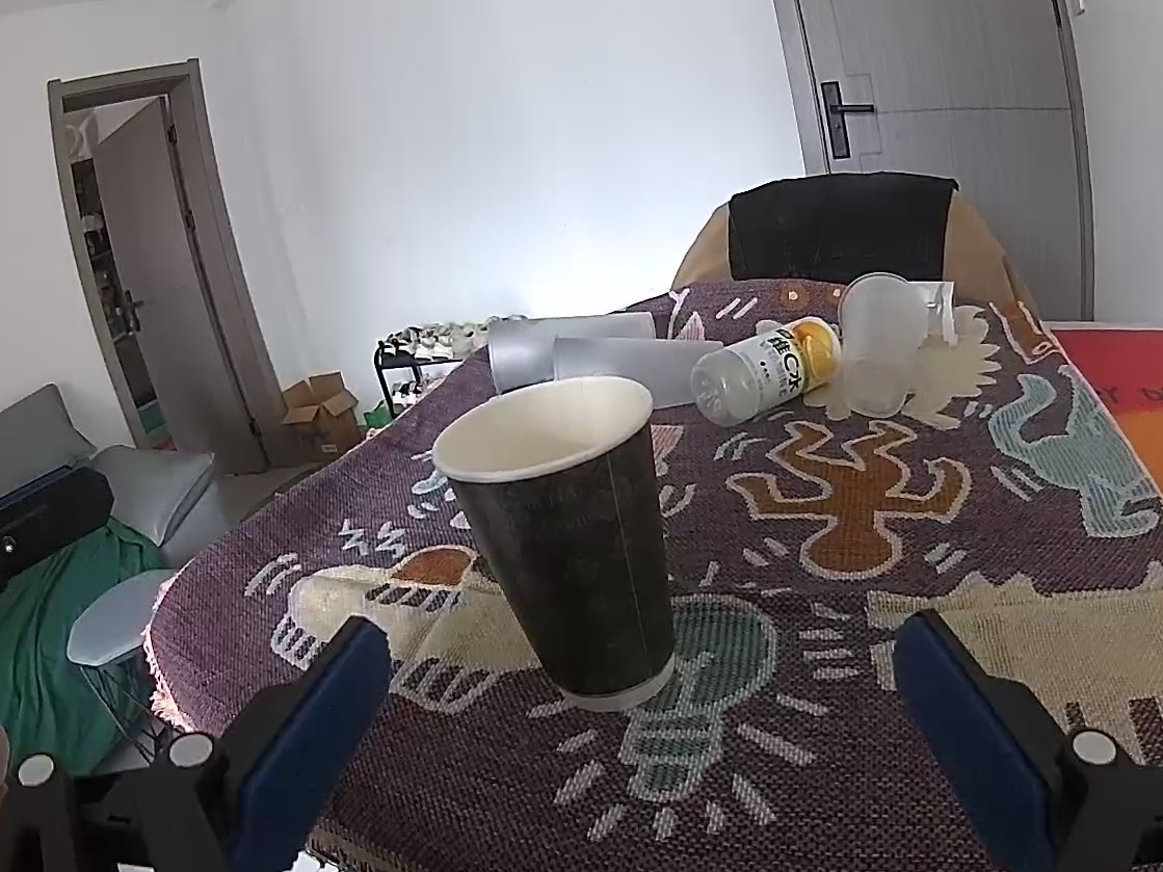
The breadth of the bottle at pixel (768, 359) is about 6.1 cm.
